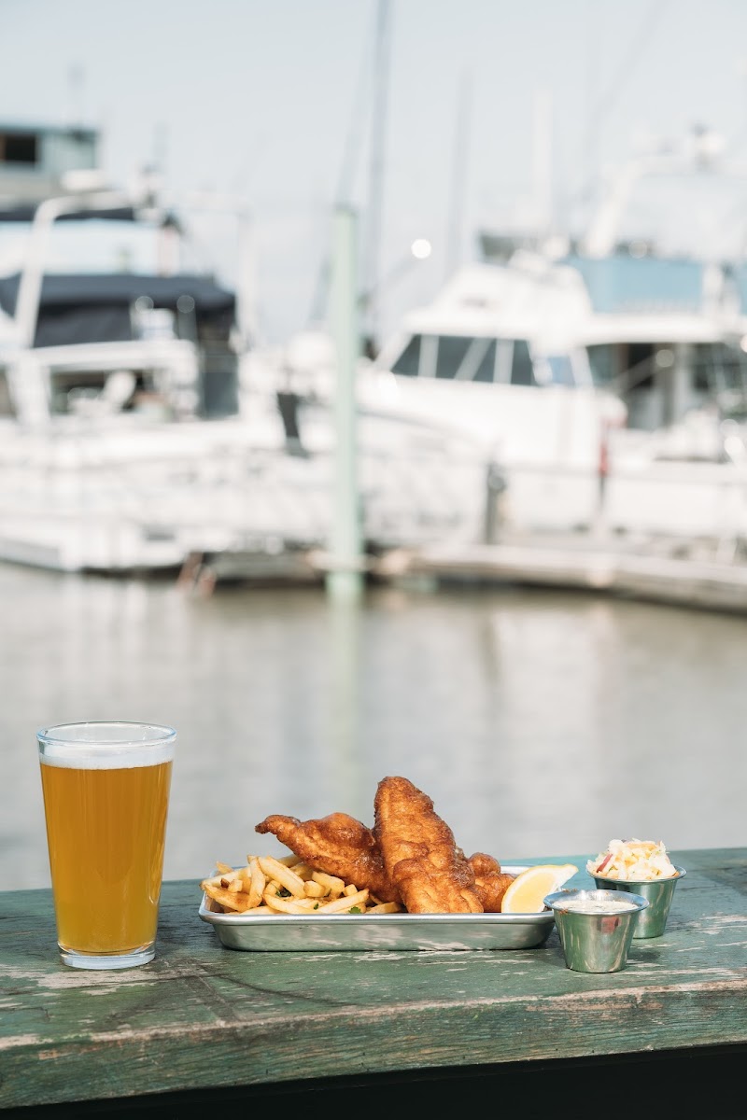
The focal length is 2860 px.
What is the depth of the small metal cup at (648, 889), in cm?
187.6
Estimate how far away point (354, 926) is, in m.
1.836
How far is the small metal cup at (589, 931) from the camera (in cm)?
179.6
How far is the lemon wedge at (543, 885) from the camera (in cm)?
188.3
